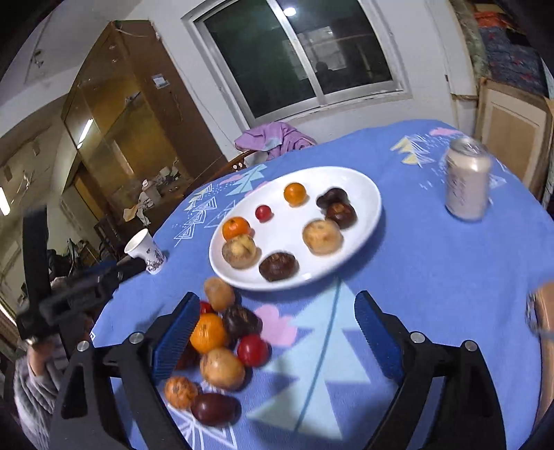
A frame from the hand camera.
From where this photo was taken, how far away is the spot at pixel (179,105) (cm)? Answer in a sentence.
The camera is separated from the spot at pixel (179,105) by 110.3 cm.
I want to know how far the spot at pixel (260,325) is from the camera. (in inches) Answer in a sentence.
The camera is separated from the spot at pixel (260,325) by 8.6 in.
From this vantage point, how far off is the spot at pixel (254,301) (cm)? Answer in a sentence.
In camera coordinates, the spot at pixel (254,301) has a depth of 25.0 cm.
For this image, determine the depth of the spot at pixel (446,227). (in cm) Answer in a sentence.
In camera coordinates, the spot at pixel (446,227) has a depth of 20.2 cm.
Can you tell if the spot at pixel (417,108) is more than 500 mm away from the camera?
yes
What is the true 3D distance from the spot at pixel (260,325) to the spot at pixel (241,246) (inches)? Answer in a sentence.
Between the spot at pixel (260,325) and the spot at pixel (241,246), the distance is 4.0 in.
